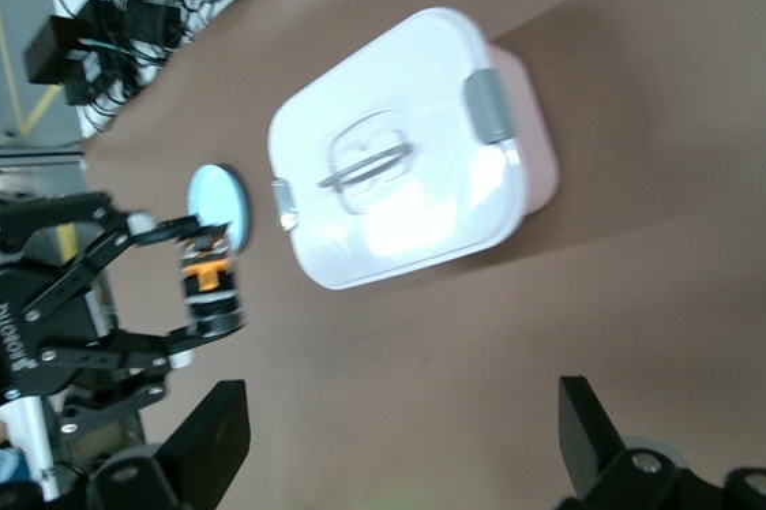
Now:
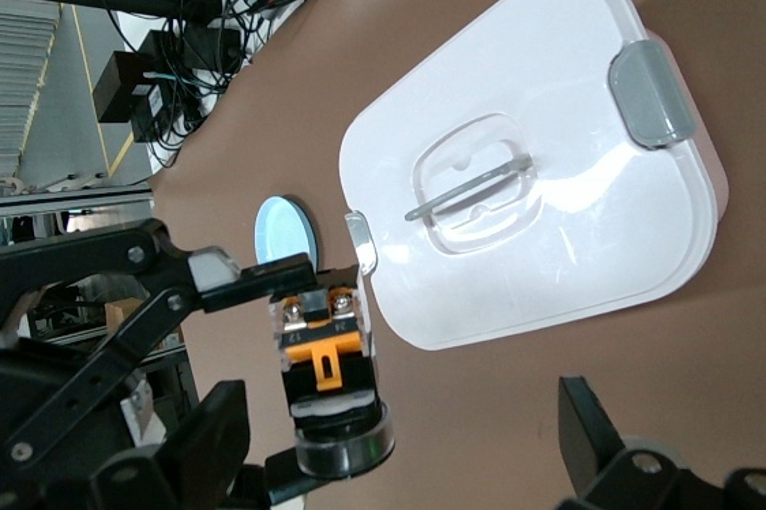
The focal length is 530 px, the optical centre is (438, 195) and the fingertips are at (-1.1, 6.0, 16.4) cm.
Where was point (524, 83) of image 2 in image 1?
[408, 90]
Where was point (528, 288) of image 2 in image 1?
[403, 241]
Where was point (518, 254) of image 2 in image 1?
[399, 215]
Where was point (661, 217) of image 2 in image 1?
[491, 191]
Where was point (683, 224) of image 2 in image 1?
[504, 197]
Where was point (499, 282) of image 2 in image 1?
[384, 237]
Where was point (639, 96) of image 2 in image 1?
[480, 107]
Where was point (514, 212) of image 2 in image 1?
[399, 184]
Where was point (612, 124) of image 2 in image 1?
[464, 125]
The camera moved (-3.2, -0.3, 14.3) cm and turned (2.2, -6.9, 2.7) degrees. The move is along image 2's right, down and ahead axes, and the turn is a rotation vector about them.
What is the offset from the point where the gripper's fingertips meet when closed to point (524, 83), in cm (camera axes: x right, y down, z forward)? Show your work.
Same point in image 1: (408, 90)
Lens distortion: small
With the camera's turn undone = (408, 90) rotated by (-2.2, 6.9, -2.7) degrees = (467, 111)
Disparity in x = 467 - 524 = -57 px
Pixels from centre = 467 - 438 = 29 px
Depth = (focal length * move right - pixels from centre * move ahead) / disparity = (530 * (-3.2) - 29 * 14.3) / (-57) = (-1696 - 414.7) / (-57) = -2110.7 / (-57) = 37.0 cm
Right of the camera = (x - centre x) * depth / focal length = (524 - 438) * 37.0 / 530 = 6.0 cm
Down from the camera = (y - centre y) * depth / focal length = (83 - 195) * 37.0 / 530 = -7.8 cm
From the fingertips = (right, down, depth) - fingertips = (6.0, -7.8, 37.0) - (-1.1, 6.0, 16.4) = (7.1, -13.8, 20.6) cm
Between the fingers? no
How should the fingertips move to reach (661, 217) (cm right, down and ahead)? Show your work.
Same point in image 1: (491, 191)
Lens distortion: small
With the camera's turn undone = (491, 191) rotated by (-2.2, 6.9, -2.7) degrees = (557, 207)
Disparity in x = 557 - 661 = -104 px
Pixels from centre = 557 - 438 = 119 px
Depth = (focal length * move right - pixels from centre * move ahead) / disparity = (530 * (-3.2) - 119 * 14.3) / (-104) = (-1696 - 1701.7) / (-104) = -3397.7 / (-104) = 32.7 cm
Right of the camera ≈ 13.9 cm
Down from the camera ≈ 1.3 cm
From the fingertips = (right, down, depth) - fingertips = (13.9, 1.3, 32.7) - (-1.1, 6.0, 16.4) = (15.0, -4.7, 16.3) cm
Between the fingers? no
